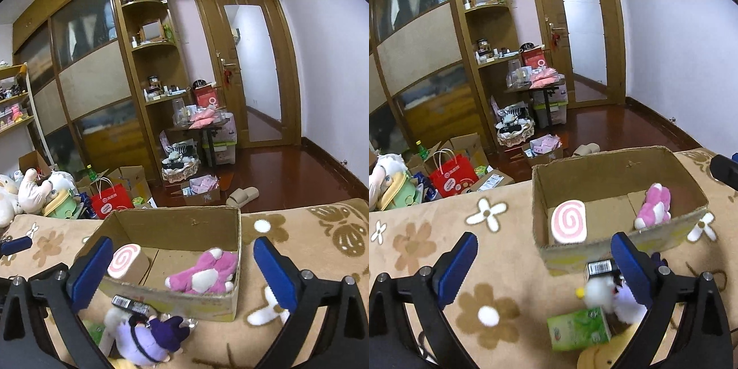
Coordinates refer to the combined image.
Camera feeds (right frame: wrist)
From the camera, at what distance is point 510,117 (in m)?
1.122

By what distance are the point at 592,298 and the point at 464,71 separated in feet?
4.390

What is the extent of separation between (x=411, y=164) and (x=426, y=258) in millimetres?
916

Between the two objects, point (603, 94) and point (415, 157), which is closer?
point (415, 157)

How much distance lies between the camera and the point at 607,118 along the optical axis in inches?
64.52

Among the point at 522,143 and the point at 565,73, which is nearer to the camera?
the point at 522,143

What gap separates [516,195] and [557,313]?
0.830 feet

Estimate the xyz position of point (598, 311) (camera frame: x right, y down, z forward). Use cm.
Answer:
(5.7, 15.3, 16.6)

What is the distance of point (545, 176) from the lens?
0.944ft

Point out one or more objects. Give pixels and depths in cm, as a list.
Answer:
- cardboard box [604, 170]: 29.2 cm

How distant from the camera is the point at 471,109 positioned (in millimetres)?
1092

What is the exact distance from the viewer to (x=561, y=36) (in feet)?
4.071

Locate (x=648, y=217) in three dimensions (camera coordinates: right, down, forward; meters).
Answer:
(0.140, 0.049, 0.227)

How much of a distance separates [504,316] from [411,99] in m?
1.477

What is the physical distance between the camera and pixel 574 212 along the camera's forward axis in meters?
0.260

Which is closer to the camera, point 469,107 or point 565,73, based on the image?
point 469,107

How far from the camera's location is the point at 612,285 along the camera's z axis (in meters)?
0.190

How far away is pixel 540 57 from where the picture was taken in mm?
1243
